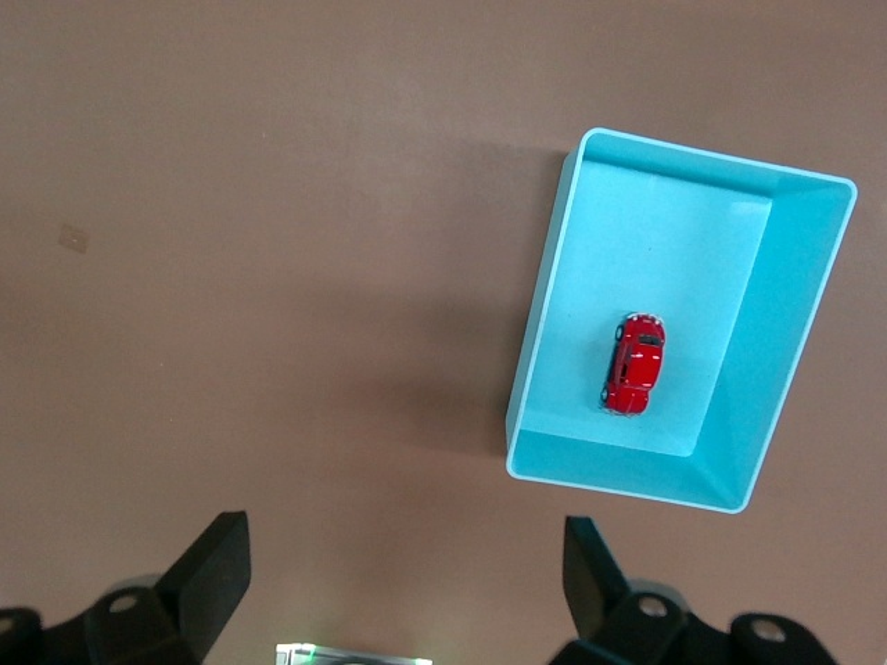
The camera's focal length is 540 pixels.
- grip width for the car @ column 635, row 366: 4.7 cm.
- est. length of the car @ column 635, row 366: 10.7 cm.
- depth to the box @ column 715, row 243: 56.2 cm.
- the car @ column 635, row 366 camera depth: 55.3 cm.
- line length the box @ column 715, row 243 to the car @ column 635, row 366: 15.7 cm.
